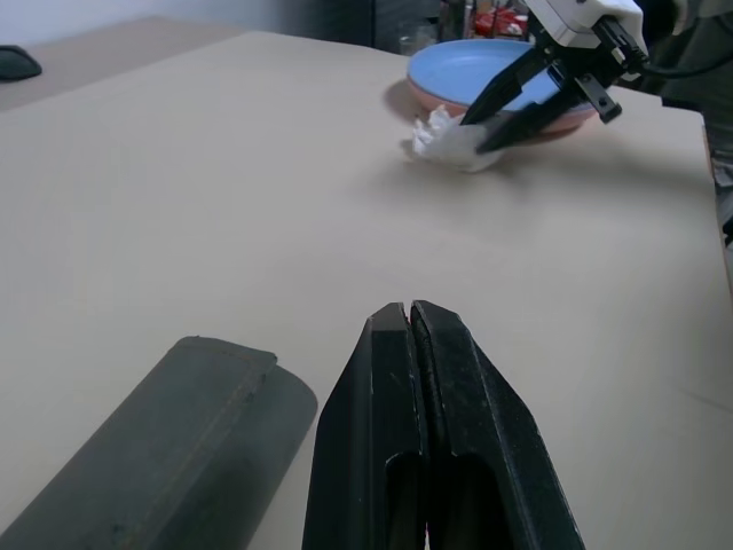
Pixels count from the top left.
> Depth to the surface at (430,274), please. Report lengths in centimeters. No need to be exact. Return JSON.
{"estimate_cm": 24}
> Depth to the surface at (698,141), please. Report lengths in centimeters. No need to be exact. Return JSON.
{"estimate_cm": 40}
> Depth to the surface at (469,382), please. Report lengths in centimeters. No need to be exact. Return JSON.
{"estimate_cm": 7}
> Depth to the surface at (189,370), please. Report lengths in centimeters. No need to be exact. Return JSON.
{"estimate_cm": 15}
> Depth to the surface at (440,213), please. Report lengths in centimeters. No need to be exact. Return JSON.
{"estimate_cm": 29}
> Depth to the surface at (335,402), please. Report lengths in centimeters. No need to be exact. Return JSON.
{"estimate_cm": 7}
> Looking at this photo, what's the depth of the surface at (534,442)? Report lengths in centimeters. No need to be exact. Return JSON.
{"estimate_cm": 6}
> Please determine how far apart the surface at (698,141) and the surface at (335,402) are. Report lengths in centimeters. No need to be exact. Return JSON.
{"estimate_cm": 47}
